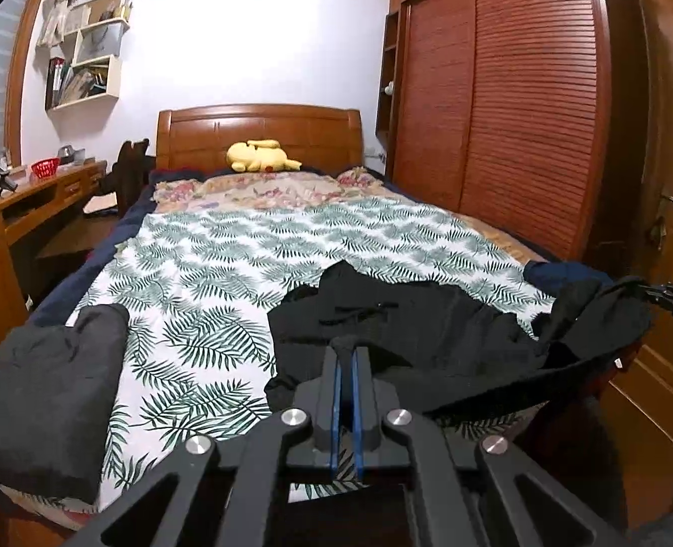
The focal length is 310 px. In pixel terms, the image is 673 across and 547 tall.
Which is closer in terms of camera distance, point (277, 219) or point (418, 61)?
point (277, 219)

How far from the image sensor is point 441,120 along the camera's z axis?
56.29 inches

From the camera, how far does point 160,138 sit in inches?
65.86

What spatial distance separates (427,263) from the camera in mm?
827

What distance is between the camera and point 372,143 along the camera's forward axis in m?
2.288

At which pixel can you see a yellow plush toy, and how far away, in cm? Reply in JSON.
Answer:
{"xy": [260, 156], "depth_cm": 176.1}

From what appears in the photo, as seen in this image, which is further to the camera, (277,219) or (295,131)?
(295,131)

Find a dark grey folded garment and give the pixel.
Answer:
(44,390)

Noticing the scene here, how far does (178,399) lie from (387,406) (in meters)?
0.363

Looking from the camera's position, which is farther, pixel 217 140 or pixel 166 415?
pixel 217 140

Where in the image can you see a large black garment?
(426, 324)

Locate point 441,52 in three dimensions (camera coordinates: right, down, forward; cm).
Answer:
(56.2, -121.1, 129.3)

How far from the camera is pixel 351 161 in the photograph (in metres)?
2.160

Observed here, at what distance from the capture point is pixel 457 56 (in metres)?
1.190

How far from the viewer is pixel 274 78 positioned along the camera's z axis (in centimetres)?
184.4

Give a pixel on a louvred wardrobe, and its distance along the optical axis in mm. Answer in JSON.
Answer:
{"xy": [501, 109], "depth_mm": 1024}

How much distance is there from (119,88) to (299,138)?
1410 millimetres

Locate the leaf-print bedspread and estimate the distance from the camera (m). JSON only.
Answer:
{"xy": [260, 264], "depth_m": 0.780}

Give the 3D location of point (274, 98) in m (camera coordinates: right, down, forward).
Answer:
(-0.448, -1.245, 1.911)

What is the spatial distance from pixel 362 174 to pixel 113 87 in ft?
6.062

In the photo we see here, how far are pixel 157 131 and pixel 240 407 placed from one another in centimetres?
204.0

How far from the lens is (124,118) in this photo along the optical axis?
61.95 inches
